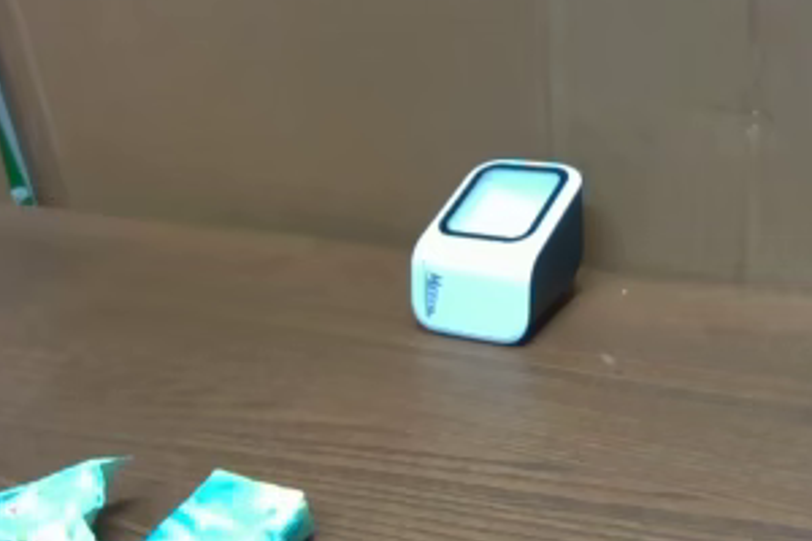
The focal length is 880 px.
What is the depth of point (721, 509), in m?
0.406
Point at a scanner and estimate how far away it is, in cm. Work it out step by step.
Pixel: (499, 252)
Opposite edges: (412, 252), (583, 252)
Apparent size = 583 - 412 = 171 px
True size: about 12.0 cm
Depth = focal length * true size / apparent size = 880 * 12.0 / 171 = 61.8 cm
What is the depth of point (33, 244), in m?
0.856
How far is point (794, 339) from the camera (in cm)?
55.0
